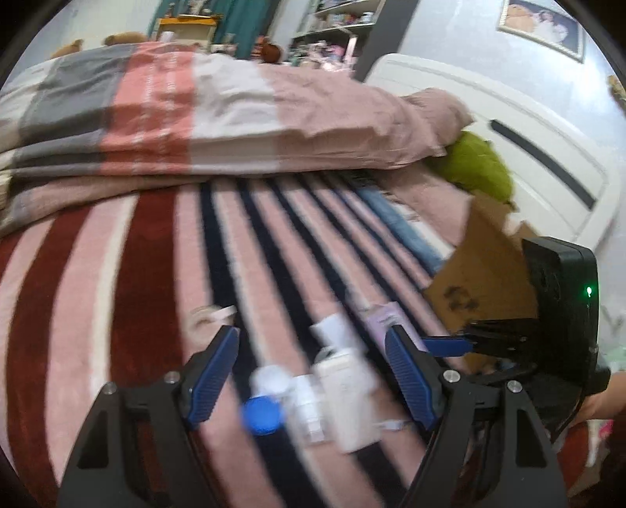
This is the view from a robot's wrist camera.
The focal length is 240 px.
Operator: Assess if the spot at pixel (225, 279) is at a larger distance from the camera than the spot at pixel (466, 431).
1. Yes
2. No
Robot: 1.
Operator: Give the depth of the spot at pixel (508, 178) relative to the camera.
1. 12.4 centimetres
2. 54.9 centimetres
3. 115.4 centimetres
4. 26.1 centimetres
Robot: 2.
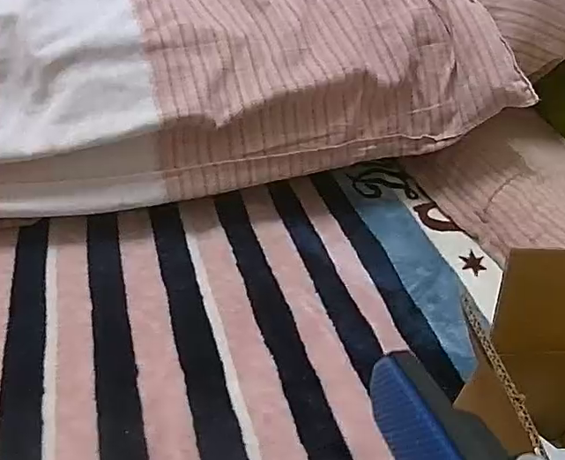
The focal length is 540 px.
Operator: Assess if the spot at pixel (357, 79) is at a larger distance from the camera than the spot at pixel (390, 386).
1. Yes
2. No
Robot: 1.
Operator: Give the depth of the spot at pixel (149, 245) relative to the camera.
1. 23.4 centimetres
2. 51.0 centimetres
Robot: 2.
